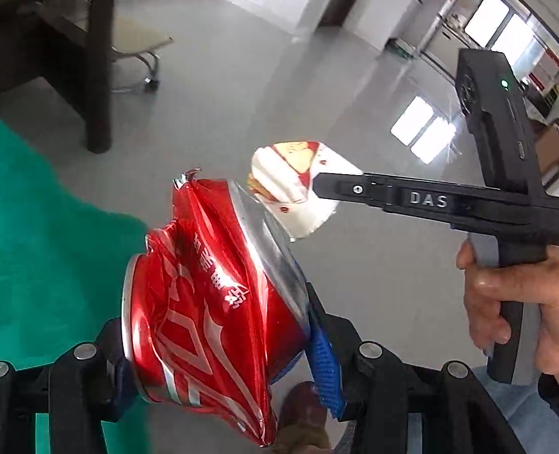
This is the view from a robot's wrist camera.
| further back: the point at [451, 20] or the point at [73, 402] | the point at [451, 20] |
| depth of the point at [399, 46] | 3202 mm |
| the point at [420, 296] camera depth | 962 mm |
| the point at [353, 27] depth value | 2743 mm |
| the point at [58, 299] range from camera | 119 mm |
